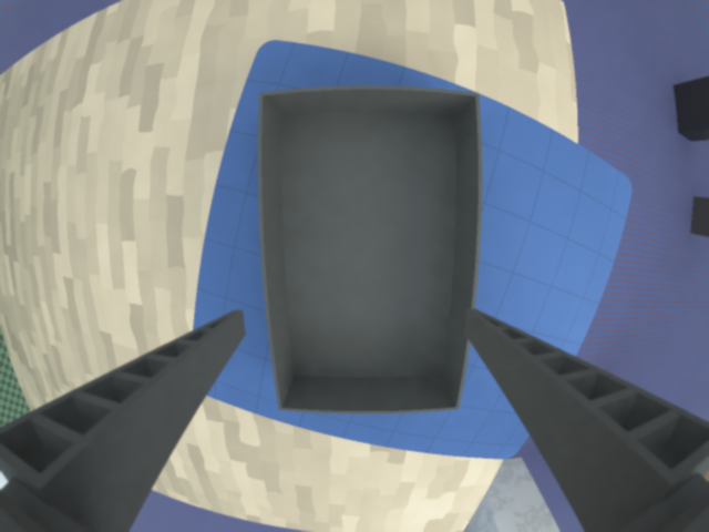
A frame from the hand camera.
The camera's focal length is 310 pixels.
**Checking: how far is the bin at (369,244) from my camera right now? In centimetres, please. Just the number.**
26.2

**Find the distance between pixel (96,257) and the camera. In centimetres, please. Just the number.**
27.6

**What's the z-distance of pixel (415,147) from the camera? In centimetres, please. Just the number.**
24.3

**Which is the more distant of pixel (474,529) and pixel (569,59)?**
pixel (474,529)

